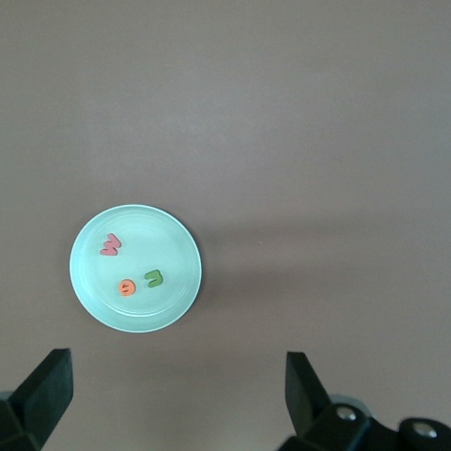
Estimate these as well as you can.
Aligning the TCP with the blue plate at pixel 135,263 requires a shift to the left.
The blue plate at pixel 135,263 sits 565 mm from the camera.
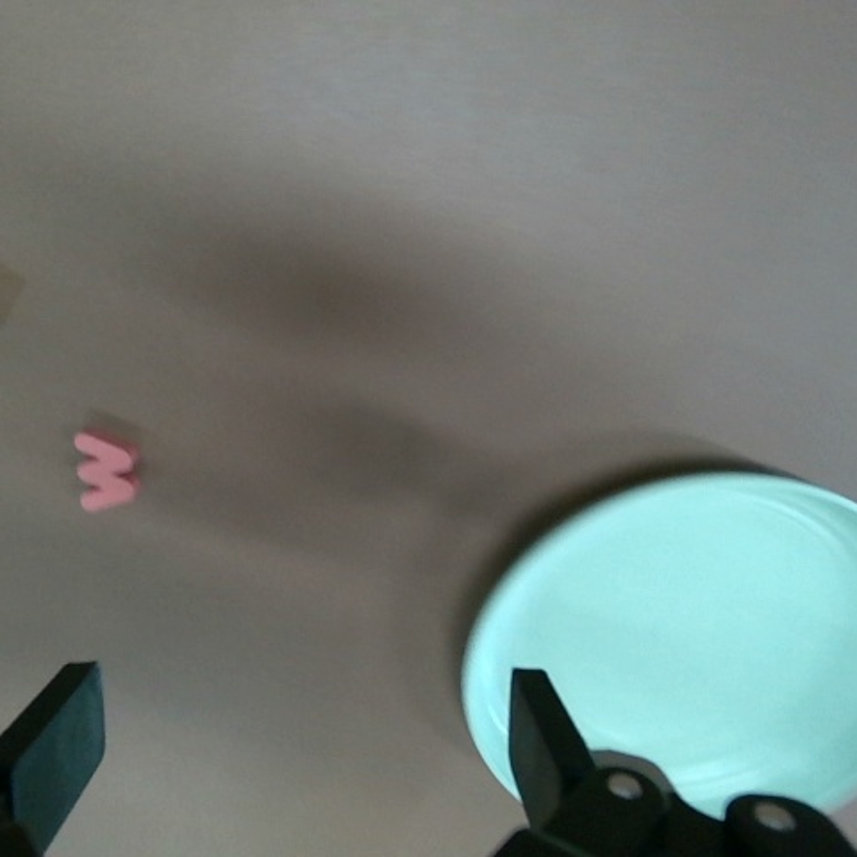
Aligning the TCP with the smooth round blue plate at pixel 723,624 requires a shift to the right.
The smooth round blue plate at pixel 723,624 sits 310 mm from the camera.
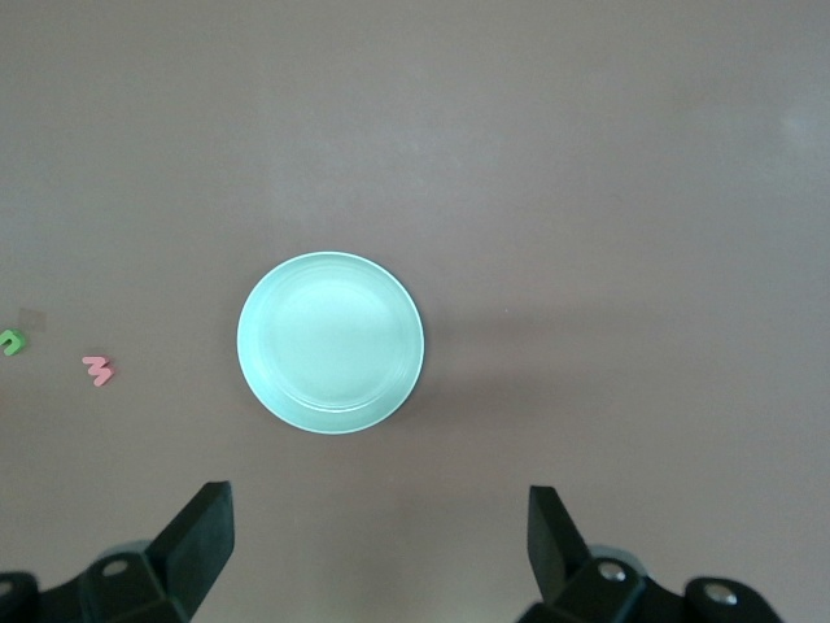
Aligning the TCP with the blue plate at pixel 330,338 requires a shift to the left.
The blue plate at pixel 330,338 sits 554 mm from the camera.
